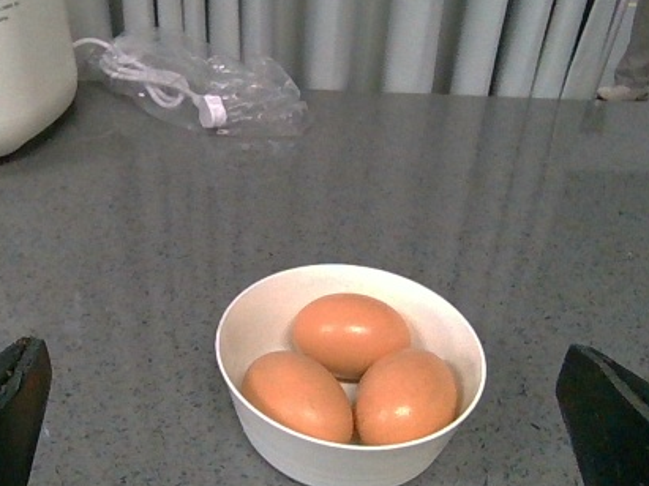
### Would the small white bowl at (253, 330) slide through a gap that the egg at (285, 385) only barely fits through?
No.

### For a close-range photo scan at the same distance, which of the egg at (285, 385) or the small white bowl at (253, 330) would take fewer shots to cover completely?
The egg.

